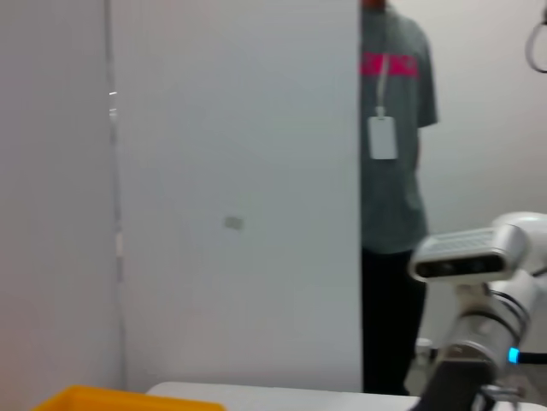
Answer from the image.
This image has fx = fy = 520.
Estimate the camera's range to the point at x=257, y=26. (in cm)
It's roughly 80.5 cm from the lens.
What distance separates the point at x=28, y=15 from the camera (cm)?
Estimated at 64.3 cm.
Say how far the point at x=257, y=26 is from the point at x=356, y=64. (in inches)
~6.4 in
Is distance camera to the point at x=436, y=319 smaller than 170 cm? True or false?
False
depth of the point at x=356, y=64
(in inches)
Approximately 31.1 in.
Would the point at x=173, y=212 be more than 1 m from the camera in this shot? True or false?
False
